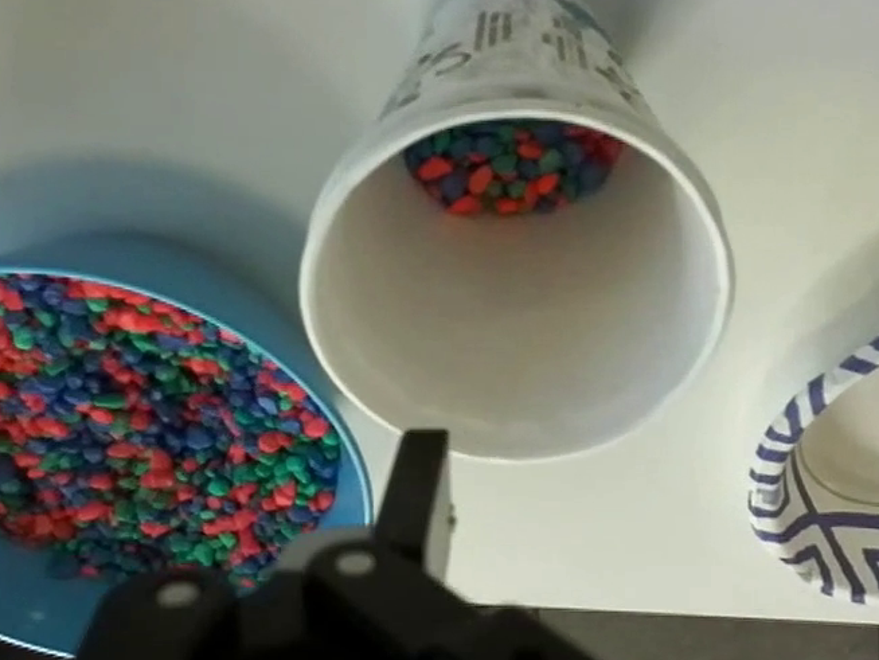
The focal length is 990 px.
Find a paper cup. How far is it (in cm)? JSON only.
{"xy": [514, 330], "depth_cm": 25.8}
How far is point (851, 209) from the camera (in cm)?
33.0
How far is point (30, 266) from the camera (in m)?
0.26
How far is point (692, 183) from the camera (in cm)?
18.7
